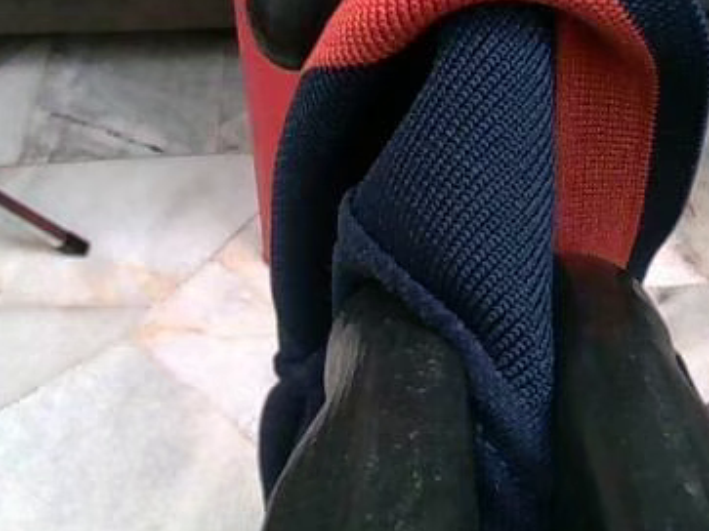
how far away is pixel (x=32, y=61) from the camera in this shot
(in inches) Looks like 49.9 in.
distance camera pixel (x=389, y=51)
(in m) Roughly 0.080 m.
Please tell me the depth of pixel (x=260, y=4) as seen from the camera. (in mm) That's 110 mm.
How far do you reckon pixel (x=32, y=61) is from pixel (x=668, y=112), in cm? approx 132.9 cm
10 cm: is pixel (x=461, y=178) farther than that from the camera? No
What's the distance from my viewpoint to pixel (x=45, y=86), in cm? The depth is 123.5 cm.
